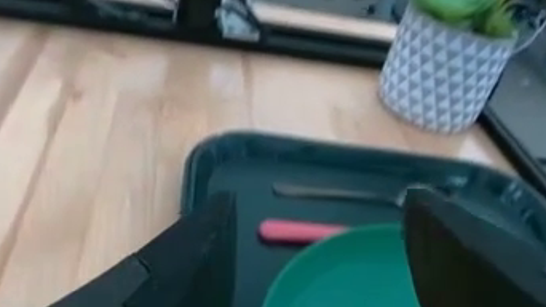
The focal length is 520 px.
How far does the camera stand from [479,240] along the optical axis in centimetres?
8.0

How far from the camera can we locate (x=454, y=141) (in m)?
0.603

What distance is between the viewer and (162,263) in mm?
73

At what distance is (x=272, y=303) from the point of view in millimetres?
317

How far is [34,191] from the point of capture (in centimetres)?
40.0

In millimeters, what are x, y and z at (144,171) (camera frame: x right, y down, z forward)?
(-111, 15, 446)

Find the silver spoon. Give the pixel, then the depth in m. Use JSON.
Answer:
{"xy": [334, 197], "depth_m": 0.474}

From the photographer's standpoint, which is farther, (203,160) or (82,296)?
(203,160)

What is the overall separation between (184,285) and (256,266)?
32.9 centimetres

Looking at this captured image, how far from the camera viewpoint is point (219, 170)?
0.468 metres

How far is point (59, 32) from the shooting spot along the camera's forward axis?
0.607 m

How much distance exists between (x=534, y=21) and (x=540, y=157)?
60.80 inches

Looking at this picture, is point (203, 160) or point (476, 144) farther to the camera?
point (476, 144)

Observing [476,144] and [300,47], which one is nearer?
[476,144]

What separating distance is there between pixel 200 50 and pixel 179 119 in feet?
0.540

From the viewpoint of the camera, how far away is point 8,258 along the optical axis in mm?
348

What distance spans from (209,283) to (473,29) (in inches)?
21.75

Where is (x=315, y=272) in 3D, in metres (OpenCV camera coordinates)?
(0.028, 0.080, 0.356)
